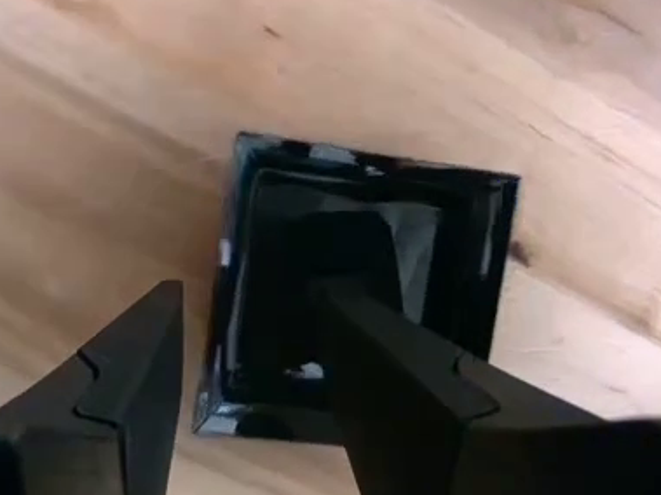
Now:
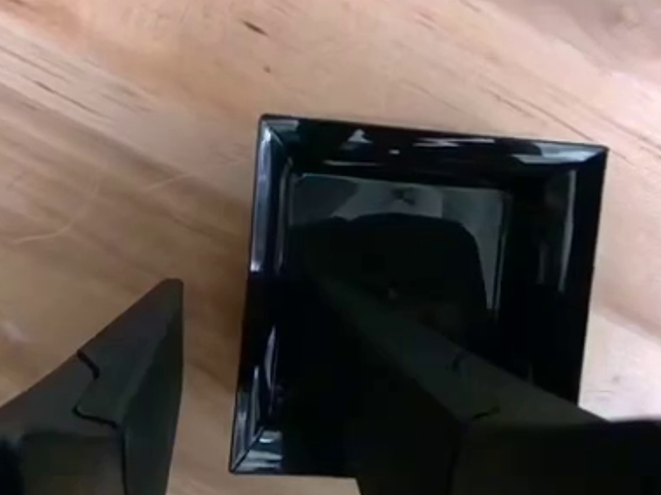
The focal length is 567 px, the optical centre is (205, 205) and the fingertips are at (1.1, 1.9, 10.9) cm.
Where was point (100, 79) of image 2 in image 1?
[137, 72]
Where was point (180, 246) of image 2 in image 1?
[200, 218]
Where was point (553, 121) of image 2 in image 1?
[517, 121]
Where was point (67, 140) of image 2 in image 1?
[107, 124]
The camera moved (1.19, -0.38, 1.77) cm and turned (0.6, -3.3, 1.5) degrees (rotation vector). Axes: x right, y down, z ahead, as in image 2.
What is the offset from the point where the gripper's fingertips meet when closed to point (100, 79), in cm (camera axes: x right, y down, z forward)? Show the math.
Same point in image 1: (137, 72)
Lens distortion: small
Without the rotation = (137, 72) rotated by (-0.6, 3.3, -1.5) degrees = (167, 80)
Disparity in x = 167 - 100 = 67 px
Pixels from centre = 167 - 205 = -38 px
Depth = (focal length * move right - pixels from centre * move ahead) / disparity = (567 * 1.19 - (-38) * 1.77) / 67 = (674.73 - (-67.26)) / 67 = 741.99 / 67 = 11.1 cm
Right of the camera = (x - centre x) * depth / focal length = (100 - 205) * 11.1 / 567 = -2.1 cm
Down from the camera = (y - centre y) * depth / focal length = (79 - 205) * 11.1 / 567 = -2.5 cm
Offset = (right, down, depth) - fingertips = (-2.1, -2.5, 11.1) - (1.1, 1.9, 10.9) = (-3.2, -4.4, 0.2) cm
Is that point where the fingertips would close? no
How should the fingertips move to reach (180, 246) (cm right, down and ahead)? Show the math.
Same point in image 1: (200, 218)
Lens distortion: small
Without the rotation = (200, 218) rotated by (-0.6, 3.3, -1.5) degrees = (233, 224)
Disparity in x = 233 - 180 = 53 px
Pixels from centre = 233 - 205 = 28 px
Depth = (focal length * move right - pixels from centre * move ahead) / disparity = (567 * 1.19 - 28 * 1.77) / 53 = (674.73 - 49.56) / 53 = 625.17 / 53 = 11.8 cm
Right of the camera = (x - centre x) * depth / focal length = (180 - 205) * 11.8 / 567 = -0.5 cm
Down from the camera = (y - centre y) * depth / focal length = (246 - 205) * 11.8 / 567 = 0.9 cm
Offset = (right, down, depth) - fingertips = (-0.5, 0.9, 11.8) - (1.1, 1.9, 10.9) = (-1.6, -1.0, 0.9) cm
Is that point where the fingertips would close? maybe
